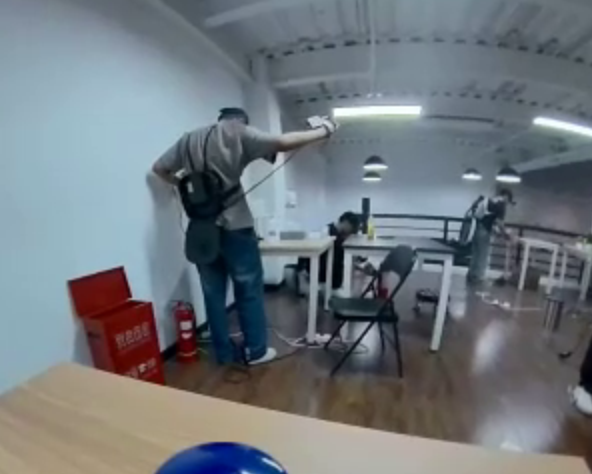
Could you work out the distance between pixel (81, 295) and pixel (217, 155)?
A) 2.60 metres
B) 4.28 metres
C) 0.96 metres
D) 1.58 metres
C
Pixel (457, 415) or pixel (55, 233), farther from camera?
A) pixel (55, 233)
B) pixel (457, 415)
B
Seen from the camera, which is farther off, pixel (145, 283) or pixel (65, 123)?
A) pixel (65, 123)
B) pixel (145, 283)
B
